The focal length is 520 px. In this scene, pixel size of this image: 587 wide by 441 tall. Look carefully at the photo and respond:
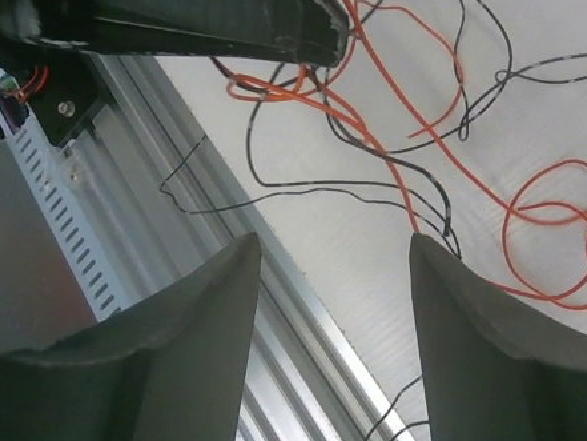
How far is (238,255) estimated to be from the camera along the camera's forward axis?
131 millimetres

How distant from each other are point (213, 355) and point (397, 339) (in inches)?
9.06

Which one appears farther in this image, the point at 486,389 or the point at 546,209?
the point at 546,209

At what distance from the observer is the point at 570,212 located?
0.878 ft

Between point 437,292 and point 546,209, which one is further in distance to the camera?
point 546,209

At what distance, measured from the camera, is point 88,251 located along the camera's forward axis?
16.93 inches

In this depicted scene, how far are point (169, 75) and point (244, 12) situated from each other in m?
0.28

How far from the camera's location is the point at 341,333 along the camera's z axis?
1.073ft

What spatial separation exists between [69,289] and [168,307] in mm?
379

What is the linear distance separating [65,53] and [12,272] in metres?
0.19

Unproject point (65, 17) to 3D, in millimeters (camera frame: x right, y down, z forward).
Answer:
(-58, -52, 136)

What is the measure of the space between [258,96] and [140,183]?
4.65 inches

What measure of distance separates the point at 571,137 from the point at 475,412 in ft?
0.78

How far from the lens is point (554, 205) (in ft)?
0.89

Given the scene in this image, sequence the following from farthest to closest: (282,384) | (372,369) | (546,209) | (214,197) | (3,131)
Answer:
(3,131), (214,197), (282,384), (372,369), (546,209)

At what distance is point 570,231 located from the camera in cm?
26.7

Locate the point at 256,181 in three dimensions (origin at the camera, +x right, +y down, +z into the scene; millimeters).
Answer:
(-25, -27, 361)

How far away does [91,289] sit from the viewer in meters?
0.43

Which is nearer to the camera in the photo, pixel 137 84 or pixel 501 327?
pixel 501 327

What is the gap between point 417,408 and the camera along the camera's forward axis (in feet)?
1.00

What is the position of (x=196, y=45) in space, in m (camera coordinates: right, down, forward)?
(-0.026, -0.047, 0.140)

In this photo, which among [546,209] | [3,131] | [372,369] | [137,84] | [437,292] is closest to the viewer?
[437,292]

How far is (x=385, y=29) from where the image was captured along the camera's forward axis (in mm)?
321
